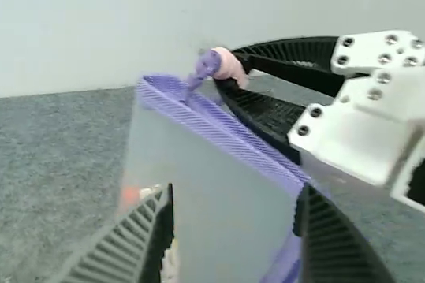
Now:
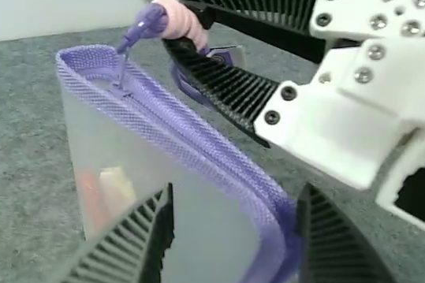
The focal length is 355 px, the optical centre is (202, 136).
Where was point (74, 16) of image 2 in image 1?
[104, 75]
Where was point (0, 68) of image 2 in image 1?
[36, 117]
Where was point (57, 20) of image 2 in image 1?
[89, 78]
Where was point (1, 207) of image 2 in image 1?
[28, 237]
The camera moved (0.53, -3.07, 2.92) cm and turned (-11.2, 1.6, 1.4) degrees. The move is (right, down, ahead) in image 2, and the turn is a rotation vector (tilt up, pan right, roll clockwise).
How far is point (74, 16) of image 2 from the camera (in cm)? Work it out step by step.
Same point in image 1: (104, 75)
Lens distortion: small
With the camera's turn undone = (104, 75) rotated by (11.2, -1.6, -1.4) degrees = (85, 2)
Disparity in y = 2 - 16 = -14 px
Pixels from centre = 2 - 136 = -134 px
Depth = (focal length · move down - pixels from centre · move ahead) / disparity = (355 · (-3.07) - (-134) · 2.92) / (-14) = (-1089.85 - (-391.28)) / (-14) = -698.57 / (-14) = 49.9 cm
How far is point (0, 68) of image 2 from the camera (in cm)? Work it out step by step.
Same point in image 1: (36, 117)
Lens distortion: small
With the camera's turn undone = (36, 117) rotated by (11.2, -1.6, -1.4) degrees = (17, 49)
Disparity in y = 49 - 68 = -19 px
Pixels from centre = 49 - 136 = -87 px
Depth = (focal length · move down - pixels from centre · move ahead) / disparity = (355 · (-3.07) - (-87) · 2.92) / (-19) = (-1089.85 - (-254.04)) / (-19) = -835.81 / (-19) = 44.0 cm
